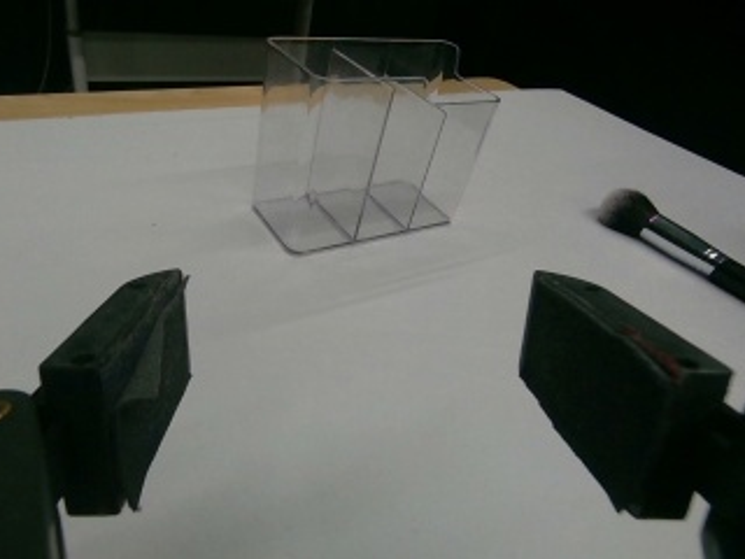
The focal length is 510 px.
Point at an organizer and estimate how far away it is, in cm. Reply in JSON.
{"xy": [373, 119], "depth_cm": 25.3}
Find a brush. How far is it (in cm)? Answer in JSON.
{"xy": [632, 215], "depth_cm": 36.5}
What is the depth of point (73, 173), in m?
0.324
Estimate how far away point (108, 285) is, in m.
0.250
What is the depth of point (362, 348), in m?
0.243
